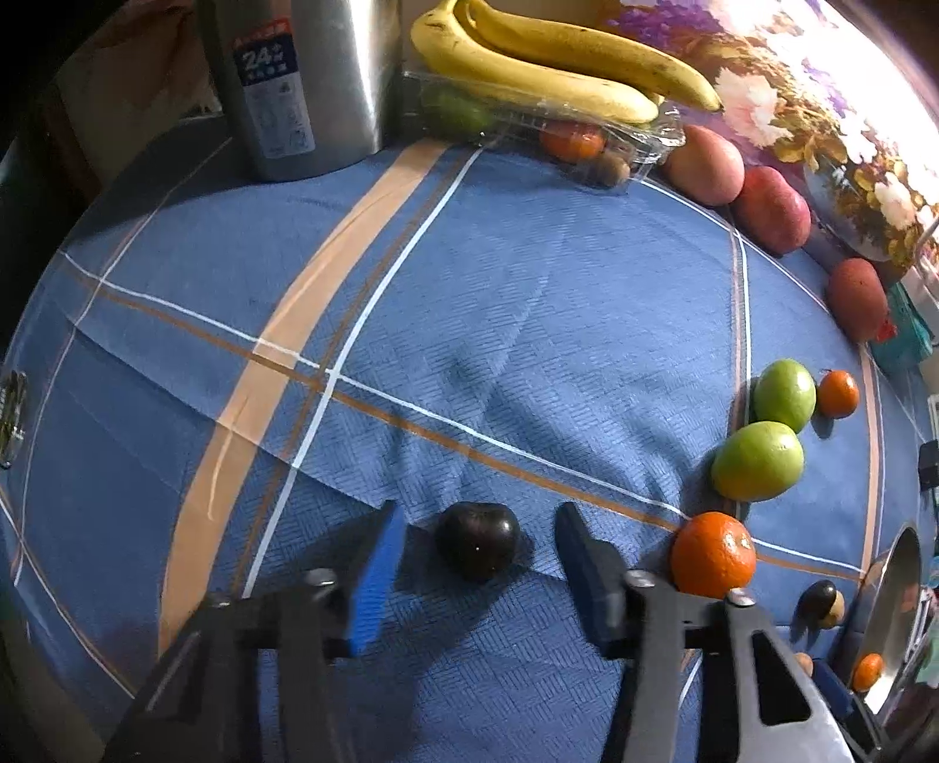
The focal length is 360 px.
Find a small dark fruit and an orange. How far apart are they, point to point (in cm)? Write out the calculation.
Small dark fruit: at (477, 536), depth ≈ 10.8 cm
Orange: at (712, 552), depth ≈ 10.5 cm
Difference across the image ≈ 8.8 cm
Depth difference = 10.8 - 10.5 = 0.3 cm
Total distance = √(difference across the image² + depth difference²) = √(8.8² + 0.3²) = 8.8 cm
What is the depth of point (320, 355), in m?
0.141
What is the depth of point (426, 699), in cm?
10.5
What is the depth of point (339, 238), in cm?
16.0
